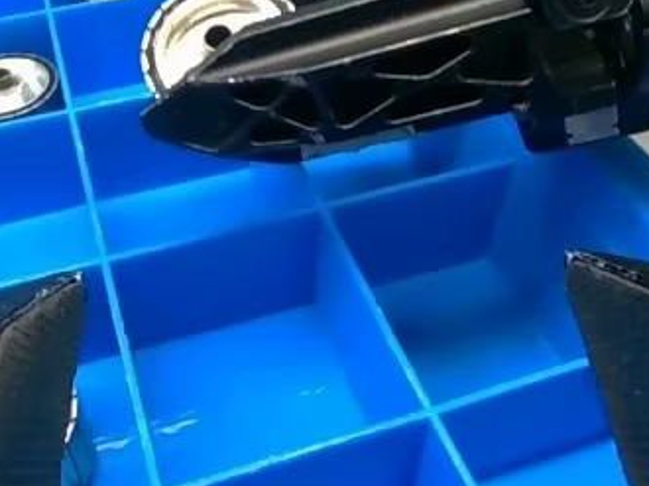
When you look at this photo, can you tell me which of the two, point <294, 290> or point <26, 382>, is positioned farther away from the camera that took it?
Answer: It's point <294, 290>.
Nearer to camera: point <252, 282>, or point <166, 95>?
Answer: That's point <166, 95>.
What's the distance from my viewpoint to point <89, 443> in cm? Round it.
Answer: Maybe 18 cm.
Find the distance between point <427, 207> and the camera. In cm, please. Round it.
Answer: About 20 cm.
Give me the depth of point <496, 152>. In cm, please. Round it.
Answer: It's 21 cm away.
